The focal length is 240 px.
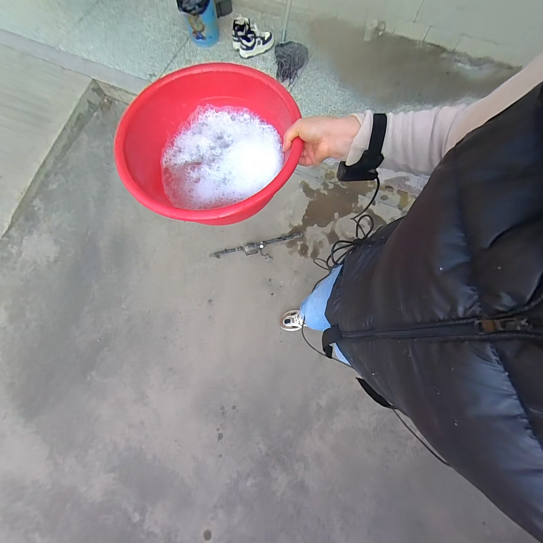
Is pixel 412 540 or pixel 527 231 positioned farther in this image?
pixel 412 540

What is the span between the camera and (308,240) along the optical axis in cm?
134.9

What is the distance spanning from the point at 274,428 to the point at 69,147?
2077 millimetres

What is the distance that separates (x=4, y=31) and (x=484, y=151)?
2878 millimetres

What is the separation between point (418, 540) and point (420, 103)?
2219mm

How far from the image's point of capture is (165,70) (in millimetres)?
1508

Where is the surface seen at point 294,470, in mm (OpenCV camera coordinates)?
(109, 949, 1132)

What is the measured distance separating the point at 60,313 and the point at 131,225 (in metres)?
0.626

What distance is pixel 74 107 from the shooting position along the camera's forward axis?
1.510 m

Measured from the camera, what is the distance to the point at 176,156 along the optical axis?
21.67 inches

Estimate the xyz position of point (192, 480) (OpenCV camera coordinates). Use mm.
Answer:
(-374, 995, 1130)

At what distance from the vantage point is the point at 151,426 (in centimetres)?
117.7

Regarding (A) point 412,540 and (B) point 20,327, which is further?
(B) point 20,327

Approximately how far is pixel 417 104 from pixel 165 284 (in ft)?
6.009

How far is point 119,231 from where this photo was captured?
1.431m

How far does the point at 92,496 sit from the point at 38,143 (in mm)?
1977

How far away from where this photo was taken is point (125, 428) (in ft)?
3.836

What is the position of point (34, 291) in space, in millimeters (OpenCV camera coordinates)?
(-1361, 115, 1365)

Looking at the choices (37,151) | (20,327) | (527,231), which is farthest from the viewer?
(37,151)

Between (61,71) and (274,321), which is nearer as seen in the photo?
(274,321)

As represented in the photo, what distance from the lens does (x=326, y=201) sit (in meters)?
1.436

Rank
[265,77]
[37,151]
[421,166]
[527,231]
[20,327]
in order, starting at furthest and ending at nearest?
[37,151]
[20,327]
[265,77]
[421,166]
[527,231]

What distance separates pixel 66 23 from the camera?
1680 mm
